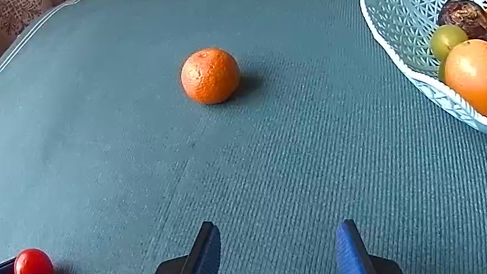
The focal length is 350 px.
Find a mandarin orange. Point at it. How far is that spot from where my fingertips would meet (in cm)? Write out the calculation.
Where the fingertips would meet: at (280, 237), depth ≈ 12.9 cm
Mandarin orange: at (210, 76), depth ≈ 21.9 cm
Ahead = object depth − fingertip depth = 21.9 − 12.9 = 9.0 cm
Right of the fingertips ≈ -4.4 cm
Down from the fingertips ≈ -7.8 cm
Total distance = √(ahead² + right² + down²) = √(9.0² + (-4.4)² + (-7.8)²) = 12.7 cm
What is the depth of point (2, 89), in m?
0.334
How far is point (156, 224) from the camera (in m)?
0.182
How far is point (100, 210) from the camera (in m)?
0.194
